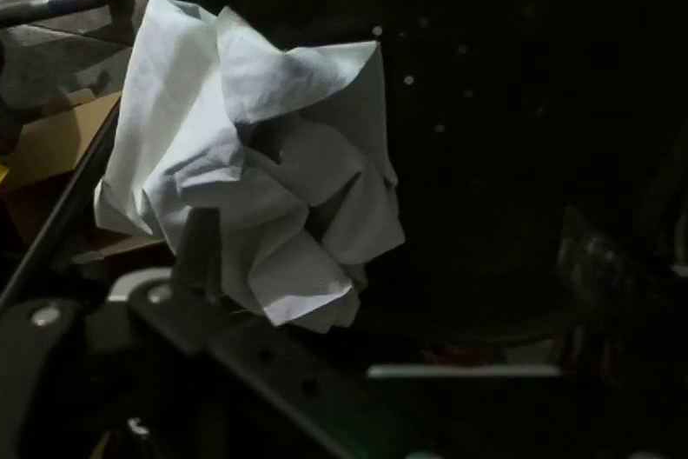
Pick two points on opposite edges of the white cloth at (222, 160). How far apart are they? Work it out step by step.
Actual size ≈ 19.3 cm
Edges: (115, 136), (395, 199)
Size in the image = √((395 − 115)² + (199 − 136)²) = 287 px
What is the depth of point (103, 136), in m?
0.475
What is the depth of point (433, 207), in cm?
47.5
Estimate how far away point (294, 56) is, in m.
0.321
